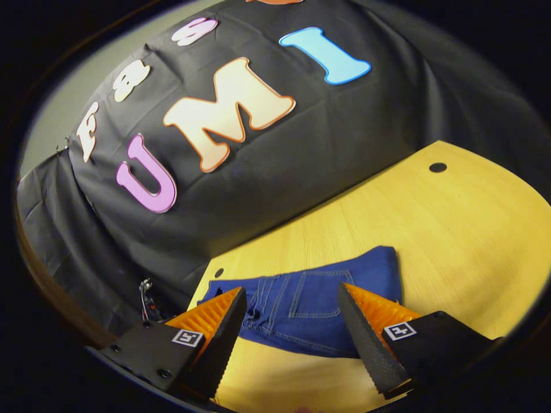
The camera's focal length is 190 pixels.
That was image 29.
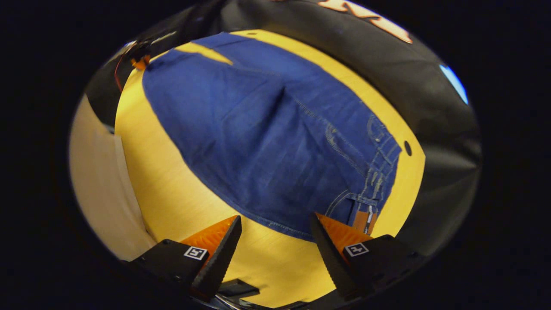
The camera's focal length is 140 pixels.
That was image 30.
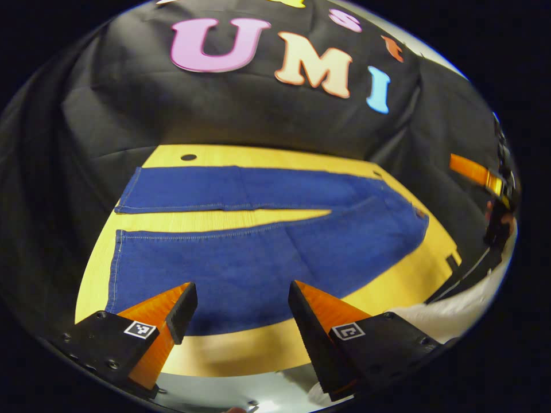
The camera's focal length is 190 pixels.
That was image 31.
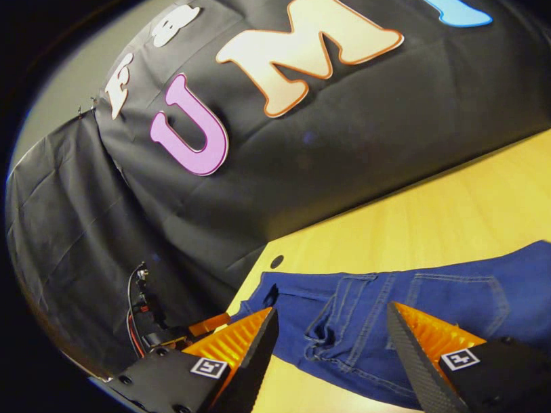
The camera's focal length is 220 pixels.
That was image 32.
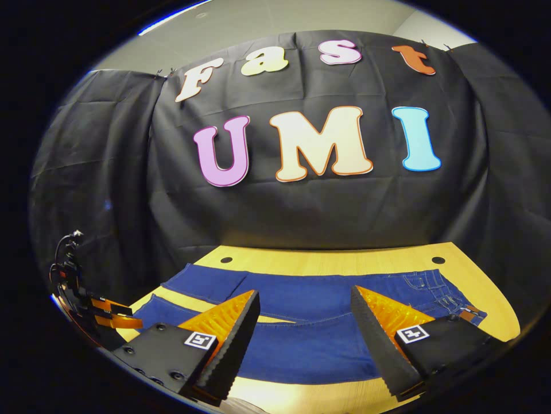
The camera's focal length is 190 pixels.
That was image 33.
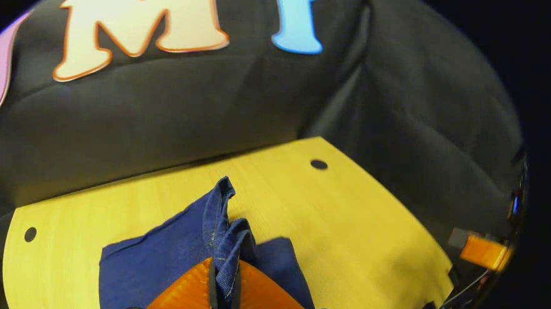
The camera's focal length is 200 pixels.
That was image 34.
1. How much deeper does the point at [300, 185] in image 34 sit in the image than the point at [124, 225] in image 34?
about 19.8 centimetres
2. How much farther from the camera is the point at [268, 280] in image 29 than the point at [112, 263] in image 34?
21.0 centimetres
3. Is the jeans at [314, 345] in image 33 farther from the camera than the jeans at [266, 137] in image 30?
yep
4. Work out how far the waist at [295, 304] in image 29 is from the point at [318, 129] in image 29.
about 54.2 centimetres
